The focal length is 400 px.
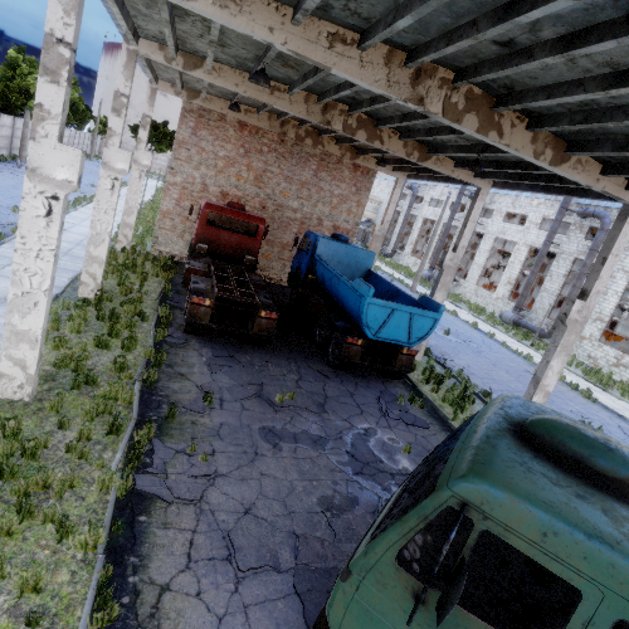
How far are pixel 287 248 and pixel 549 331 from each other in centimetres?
2172

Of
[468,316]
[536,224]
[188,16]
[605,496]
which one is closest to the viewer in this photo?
[605,496]

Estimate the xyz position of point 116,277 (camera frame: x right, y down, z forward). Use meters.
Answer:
(-7.79, -1.49, 15.73)

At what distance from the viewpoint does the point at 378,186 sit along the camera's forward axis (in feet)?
214

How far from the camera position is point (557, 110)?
7837mm

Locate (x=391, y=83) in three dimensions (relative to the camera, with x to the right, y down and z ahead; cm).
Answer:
(149, -446, 755)

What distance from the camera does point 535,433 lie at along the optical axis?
4024 millimetres

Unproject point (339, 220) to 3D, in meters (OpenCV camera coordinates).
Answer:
(1.39, -5.35, 22.59)

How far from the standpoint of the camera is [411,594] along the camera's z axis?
354 cm

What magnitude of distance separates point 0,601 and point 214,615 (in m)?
2.44

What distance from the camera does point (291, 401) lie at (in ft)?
35.5

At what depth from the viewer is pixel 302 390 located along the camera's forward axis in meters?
11.8

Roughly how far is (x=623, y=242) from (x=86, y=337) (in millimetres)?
14482

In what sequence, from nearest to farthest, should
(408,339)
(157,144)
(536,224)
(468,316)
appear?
(408,339)
(468,316)
(536,224)
(157,144)

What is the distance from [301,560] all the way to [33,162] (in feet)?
25.3

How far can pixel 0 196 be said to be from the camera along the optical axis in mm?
22003

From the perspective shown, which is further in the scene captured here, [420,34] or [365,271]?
[365,271]

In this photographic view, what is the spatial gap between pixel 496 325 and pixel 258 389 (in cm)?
2717

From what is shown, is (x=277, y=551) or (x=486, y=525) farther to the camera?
(x=277, y=551)

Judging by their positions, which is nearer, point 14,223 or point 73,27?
point 73,27

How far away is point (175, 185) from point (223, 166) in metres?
2.54

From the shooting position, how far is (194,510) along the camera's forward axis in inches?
265

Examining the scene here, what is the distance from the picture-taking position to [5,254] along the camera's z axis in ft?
47.2
